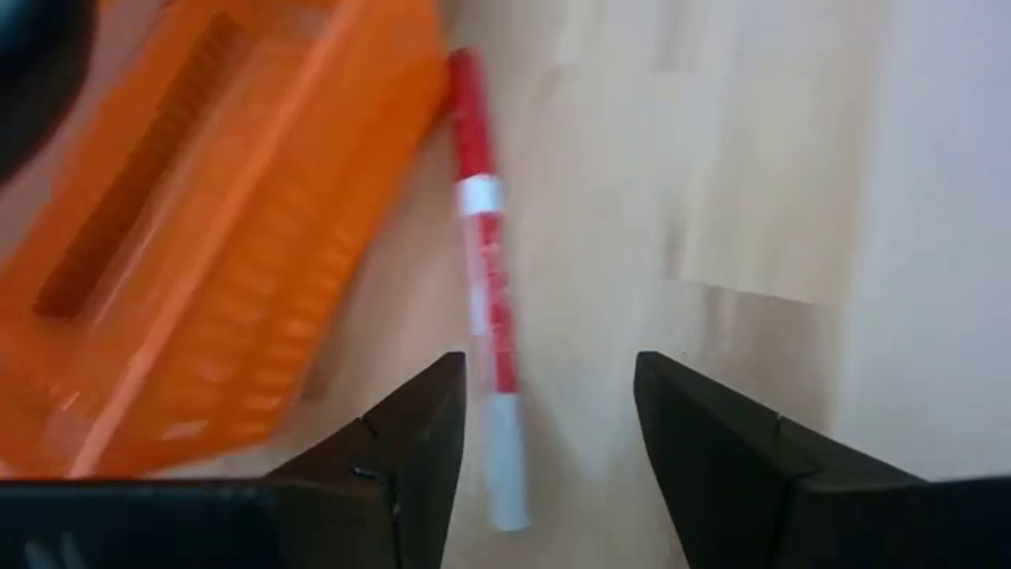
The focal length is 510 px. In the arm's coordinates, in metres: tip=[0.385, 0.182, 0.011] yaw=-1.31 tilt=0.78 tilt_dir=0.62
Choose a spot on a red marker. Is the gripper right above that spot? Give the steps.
Red marker: pixel (481, 342)
Spot straight below the gripper: (574, 392)
Gap right in the image ≈ -0.022 m
Gap up in the image ≈ 0.012 m
Image right, in the arm's axes = (cos(yaw), sin(yaw)) = (cos(-1.31), sin(-1.31)) = (0.258, -0.966)
Image up, in the arm's axes = (-sin(yaw), cos(yaw)) = (0.966, 0.258)
Move = gap right × image right + gap up × image up = -0.022 × (0.258, -0.966) + 0.012 × (0.966, 0.258) = (0.006, 0.024) m
Target = tip + move = (0.385, 0.182) + (0.006, 0.024) = (0.391, 0.206) m
Distance to move = √(0.006² + 0.024²) = 0.025 m
Lined up (within 0.02 m)? 0.025 ≥ 0.02, so no
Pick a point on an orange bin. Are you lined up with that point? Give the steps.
Orange bin: pixel (207, 237)
Spot straight below the gripper: (574, 392)
Gap right in the image ≈ -0.056 m
Gap up in the image ≈ 0.022 m
Image right, in the arm's axes = (cos(yaw), sin(yaw)) = (cos(-1.31), sin(-1.31)) = (0.258, -0.966)
Image up, in the arm's axes = (-sin(yaw), cos(yaw)) = (0.966, 0.258)
Move = gap right × image right + gap up × image up = -0.056 × (0.258, -0.966) + 0.022 × (0.966, 0.258) = (0.007, 0.060) m
Target = tip + move = (0.385, 0.182) + (0.007, 0.060) = (0.392, 0.242) m
Distance to move = √(0.007² + 0.060²) = 0.060 m
Lined up (within 0.02 m)? 0.060 ≥ 0.02, so no
